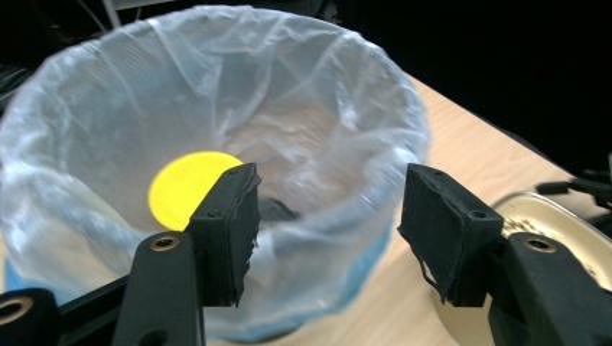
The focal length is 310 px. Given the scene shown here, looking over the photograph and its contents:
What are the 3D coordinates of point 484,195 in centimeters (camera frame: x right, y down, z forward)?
(29.0, 3.6, 50.7)

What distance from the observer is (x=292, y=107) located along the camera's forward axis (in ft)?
1.01

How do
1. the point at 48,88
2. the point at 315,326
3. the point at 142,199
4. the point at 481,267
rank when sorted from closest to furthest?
the point at 481,267
the point at 48,88
the point at 142,199
the point at 315,326

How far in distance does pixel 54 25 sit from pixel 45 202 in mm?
2248

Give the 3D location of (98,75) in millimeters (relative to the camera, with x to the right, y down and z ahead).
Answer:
(-146, -69, 218)

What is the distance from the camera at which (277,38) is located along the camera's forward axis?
0.898ft

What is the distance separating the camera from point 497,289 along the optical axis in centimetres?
7.1

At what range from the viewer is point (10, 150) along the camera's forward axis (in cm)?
14.8

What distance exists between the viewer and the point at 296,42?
0.27m

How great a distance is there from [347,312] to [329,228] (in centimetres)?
27.6

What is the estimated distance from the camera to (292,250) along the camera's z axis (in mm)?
127

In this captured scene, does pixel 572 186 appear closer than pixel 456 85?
Yes

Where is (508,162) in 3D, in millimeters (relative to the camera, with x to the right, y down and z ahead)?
(366, -20, 563)

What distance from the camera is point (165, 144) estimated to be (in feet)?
0.96

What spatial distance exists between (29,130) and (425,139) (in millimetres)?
217

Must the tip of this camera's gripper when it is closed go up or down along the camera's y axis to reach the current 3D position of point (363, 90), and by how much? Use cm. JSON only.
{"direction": "up", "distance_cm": 7.5}

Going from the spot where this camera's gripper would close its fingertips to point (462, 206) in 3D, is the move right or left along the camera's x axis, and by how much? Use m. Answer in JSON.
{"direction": "right", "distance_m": 0.029}

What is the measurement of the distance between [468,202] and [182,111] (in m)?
0.27

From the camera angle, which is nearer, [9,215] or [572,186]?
[9,215]

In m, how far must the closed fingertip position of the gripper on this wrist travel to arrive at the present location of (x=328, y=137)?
0.18

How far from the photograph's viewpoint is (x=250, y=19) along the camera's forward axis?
270 millimetres

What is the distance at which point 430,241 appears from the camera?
0.289ft

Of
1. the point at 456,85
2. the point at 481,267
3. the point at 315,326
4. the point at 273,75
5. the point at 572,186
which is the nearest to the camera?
the point at 481,267

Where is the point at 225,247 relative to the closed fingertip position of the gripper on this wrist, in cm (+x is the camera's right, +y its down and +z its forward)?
(-2.9, 1.0, -3.9)

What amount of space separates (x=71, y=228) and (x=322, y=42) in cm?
22.1

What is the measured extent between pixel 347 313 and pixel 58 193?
326 millimetres
